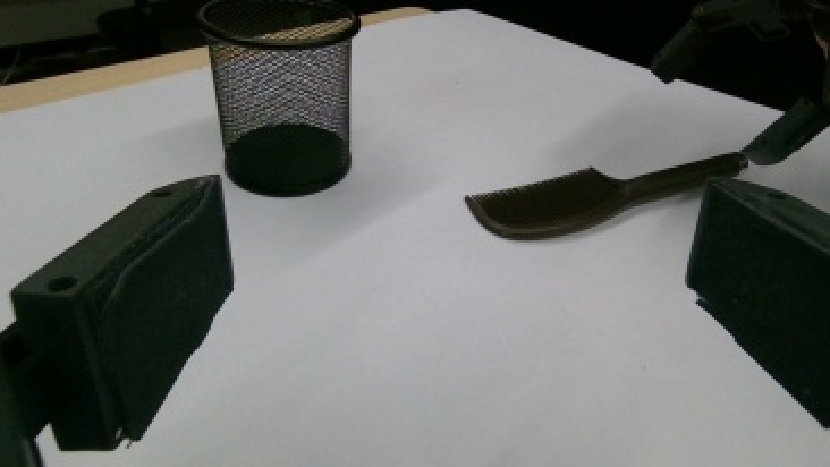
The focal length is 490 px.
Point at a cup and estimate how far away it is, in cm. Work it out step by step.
Position in the image: (282, 94)
Edge pixels: (216, 95), (348, 95)
Size in pixels = 348 - 216 = 132 px
True size ~ 7.3 cm
Depth = focal length * true size / size in pixels = 490 * 7.3 / 132 = 27.1 cm
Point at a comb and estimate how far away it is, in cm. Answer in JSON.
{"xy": [565, 200], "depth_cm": 32.1}
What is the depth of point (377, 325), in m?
0.233
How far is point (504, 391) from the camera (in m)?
0.212
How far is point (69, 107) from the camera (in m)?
0.364
